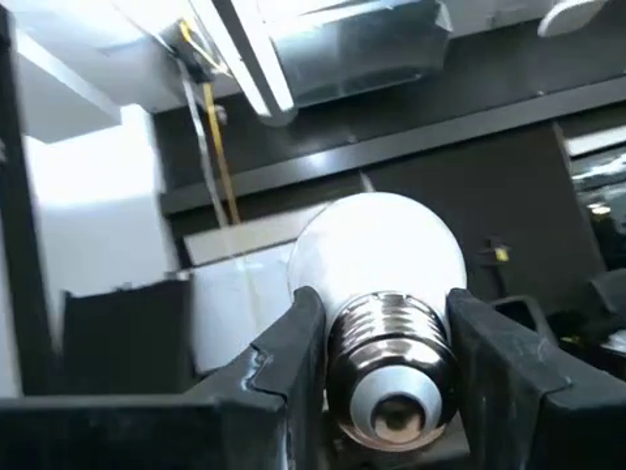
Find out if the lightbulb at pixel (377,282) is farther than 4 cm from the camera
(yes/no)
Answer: yes
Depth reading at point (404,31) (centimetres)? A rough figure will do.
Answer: 241 cm
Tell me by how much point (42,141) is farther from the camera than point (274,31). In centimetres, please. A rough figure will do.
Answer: 79 cm
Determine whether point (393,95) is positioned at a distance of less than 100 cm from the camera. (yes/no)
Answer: no
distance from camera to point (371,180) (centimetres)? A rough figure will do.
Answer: 309 cm
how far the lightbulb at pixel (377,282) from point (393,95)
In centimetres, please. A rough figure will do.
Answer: 326 cm
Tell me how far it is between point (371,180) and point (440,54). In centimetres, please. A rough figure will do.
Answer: 97 cm
